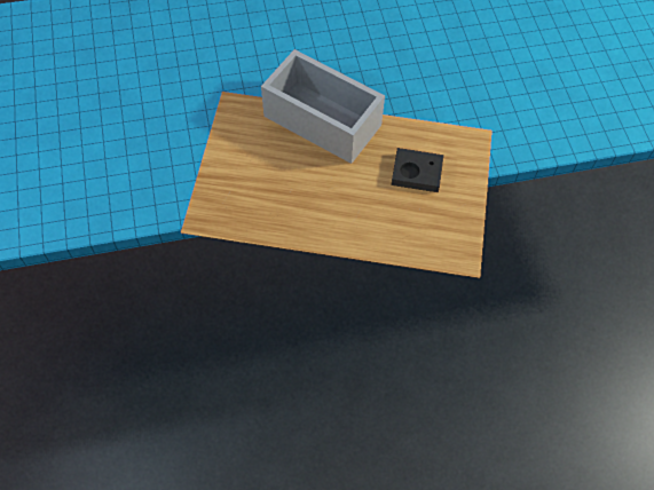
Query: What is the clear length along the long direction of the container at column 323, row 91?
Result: 14.5 centimetres
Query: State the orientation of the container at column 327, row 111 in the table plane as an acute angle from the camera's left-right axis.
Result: 33°
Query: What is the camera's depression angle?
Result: 61°
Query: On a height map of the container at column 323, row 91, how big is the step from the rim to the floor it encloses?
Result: 6.2 centimetres
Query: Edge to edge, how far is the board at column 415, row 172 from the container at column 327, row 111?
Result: 4.7 centimetres
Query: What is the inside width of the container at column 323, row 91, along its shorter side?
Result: 7.1 centimetres
